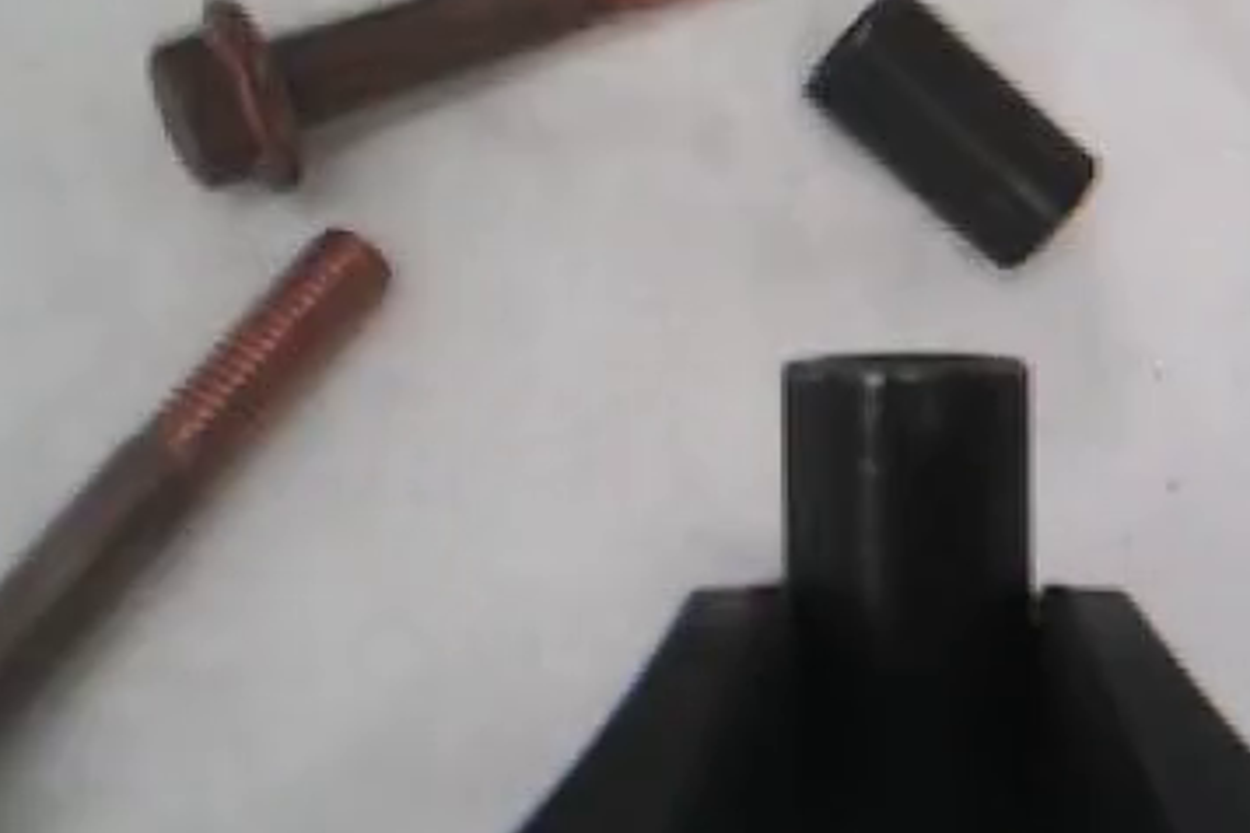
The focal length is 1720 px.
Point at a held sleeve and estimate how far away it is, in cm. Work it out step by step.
Location: (905, 547)
Edges: (793, 618), (1031, 612)
Span in pixels = sqrt((1031 - 793)^2 + (618 - 612)^2) = 238 px
Real span ≈ 1.5 cm
Distance = focal length * real span / span in pixels = 1720 * 1.5 / 238 = 10.8 cm
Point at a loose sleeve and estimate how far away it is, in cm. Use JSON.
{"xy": [954, 124], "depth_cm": 21.3}
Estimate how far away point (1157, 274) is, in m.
0.236
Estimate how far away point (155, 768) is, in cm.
18.4
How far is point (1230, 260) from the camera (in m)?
0.240
